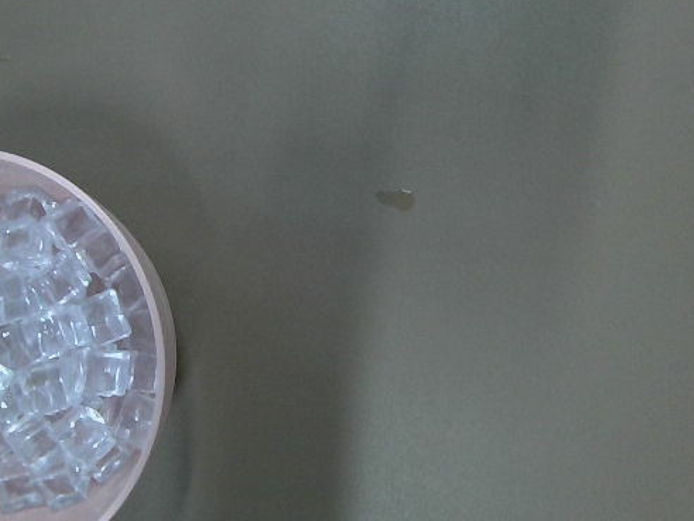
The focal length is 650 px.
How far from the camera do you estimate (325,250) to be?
375 mm

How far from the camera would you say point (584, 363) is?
36.4 cm

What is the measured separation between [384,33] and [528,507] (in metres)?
0.276

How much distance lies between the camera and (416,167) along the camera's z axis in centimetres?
37.1

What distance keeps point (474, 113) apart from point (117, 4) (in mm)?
221

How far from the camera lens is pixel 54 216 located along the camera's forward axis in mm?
326

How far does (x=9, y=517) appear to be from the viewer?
336 mm

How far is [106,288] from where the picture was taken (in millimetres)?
331

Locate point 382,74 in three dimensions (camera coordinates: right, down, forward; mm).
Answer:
(20, -106, 372)

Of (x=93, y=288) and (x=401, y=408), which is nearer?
(x=93, y=288)

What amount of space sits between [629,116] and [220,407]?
28.0 centimetres

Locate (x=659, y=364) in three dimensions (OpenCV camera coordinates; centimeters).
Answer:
(16.7, 5.6, 36.1)

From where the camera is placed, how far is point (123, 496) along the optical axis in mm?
286

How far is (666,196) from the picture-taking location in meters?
0.360

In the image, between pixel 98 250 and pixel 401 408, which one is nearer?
pixel 98 250

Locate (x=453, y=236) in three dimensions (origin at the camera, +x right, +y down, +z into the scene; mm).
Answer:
(59, -13, 369)

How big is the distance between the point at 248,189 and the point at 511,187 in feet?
0.486

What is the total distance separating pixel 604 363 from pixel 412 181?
0.471 ft

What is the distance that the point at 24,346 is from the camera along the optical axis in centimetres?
32.3

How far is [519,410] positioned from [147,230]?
237mm
